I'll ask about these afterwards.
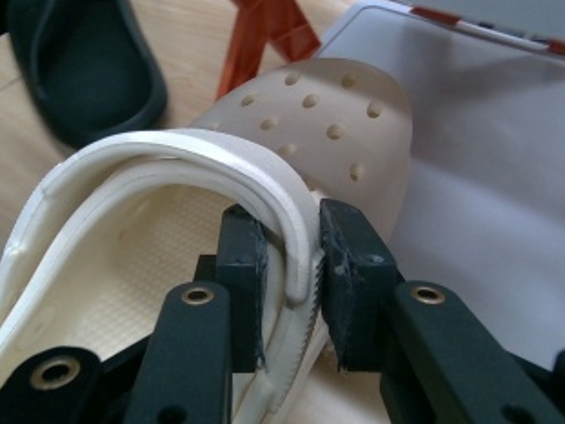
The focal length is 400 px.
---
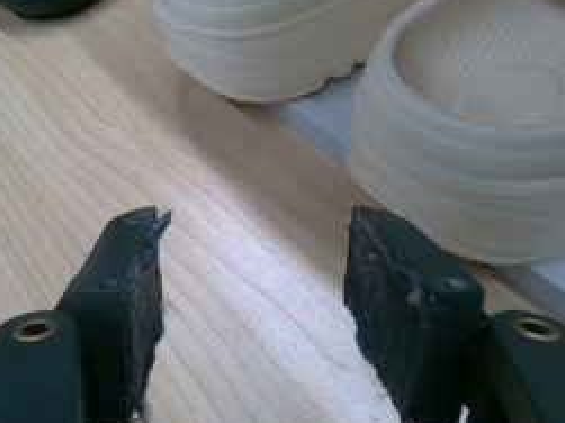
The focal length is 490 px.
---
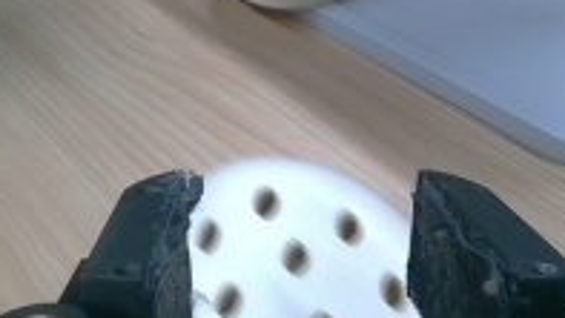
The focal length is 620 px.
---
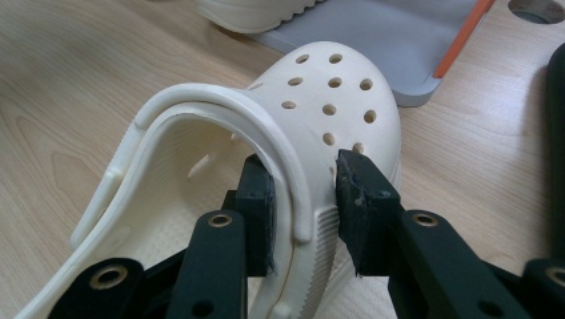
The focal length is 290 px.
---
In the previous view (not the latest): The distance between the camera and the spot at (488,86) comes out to 26.4 centimetres.
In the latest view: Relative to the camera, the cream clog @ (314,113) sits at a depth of 13.0 centimetres.
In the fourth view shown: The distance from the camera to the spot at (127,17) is 30.6 centimetres.
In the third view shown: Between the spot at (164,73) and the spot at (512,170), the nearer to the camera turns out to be the spot at (512,170).
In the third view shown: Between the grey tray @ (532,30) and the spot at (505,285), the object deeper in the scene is the grey tray @ (532,30).
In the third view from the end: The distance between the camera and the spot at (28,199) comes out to 21.0 centimetres.
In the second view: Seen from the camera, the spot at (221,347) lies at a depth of 16.8 centimetres.
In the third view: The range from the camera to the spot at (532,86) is 26.0 centimetres.
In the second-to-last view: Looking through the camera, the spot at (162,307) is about 7.6 centimetres away.
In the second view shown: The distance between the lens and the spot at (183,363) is 16.5 centimetres.
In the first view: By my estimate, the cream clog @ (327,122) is 15.7 centimetres from the camera.
